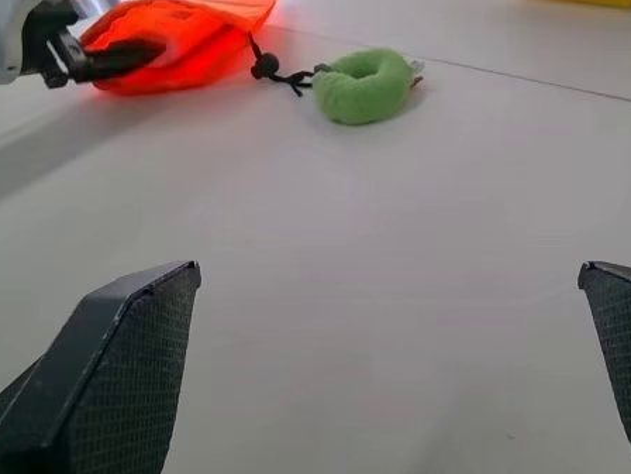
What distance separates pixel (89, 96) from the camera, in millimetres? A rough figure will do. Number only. 415
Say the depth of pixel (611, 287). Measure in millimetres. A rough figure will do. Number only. 90
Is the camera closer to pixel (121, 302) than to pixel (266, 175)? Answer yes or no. Yes
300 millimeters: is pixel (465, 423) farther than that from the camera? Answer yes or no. No
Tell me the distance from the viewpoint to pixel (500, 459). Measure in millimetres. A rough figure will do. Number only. 135
